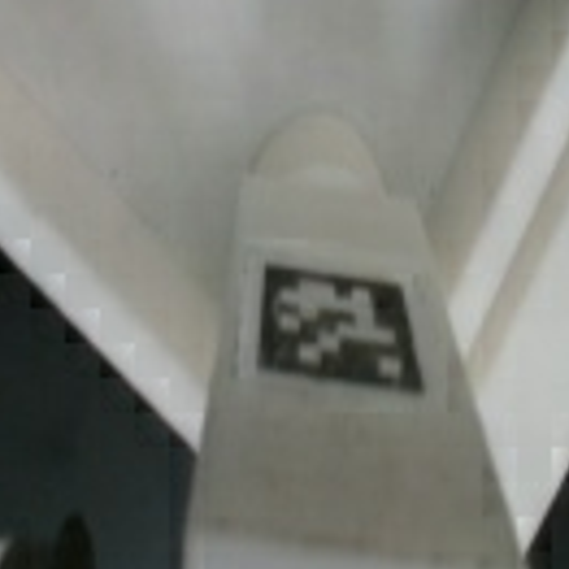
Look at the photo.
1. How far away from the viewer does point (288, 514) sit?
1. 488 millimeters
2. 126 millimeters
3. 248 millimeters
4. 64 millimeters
4. 64 millimeters
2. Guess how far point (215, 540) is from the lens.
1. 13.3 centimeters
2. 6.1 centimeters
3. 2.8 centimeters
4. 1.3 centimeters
2. 6.1 centimeters
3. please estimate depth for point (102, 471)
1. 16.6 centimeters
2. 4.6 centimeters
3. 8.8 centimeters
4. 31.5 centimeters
1. 16.6 centimeters
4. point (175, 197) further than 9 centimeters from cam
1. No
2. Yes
2. Yes
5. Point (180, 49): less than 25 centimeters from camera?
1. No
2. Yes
2. Yes
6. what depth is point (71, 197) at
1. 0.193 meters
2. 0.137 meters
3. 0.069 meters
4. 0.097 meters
2. 0.137 meters
